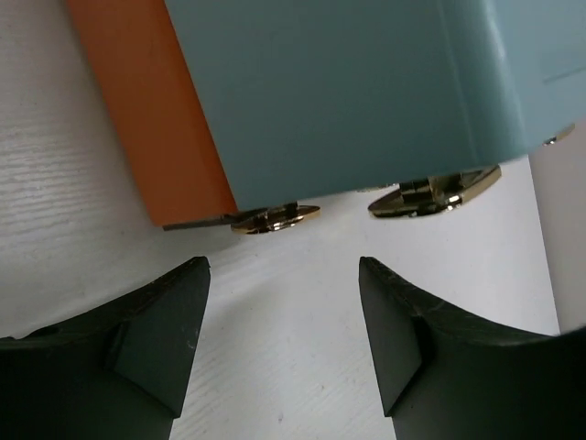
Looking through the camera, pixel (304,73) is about 2.4 inches away.
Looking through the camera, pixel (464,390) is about 2.3 inches away.
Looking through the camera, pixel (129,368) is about 3.1 inches away.
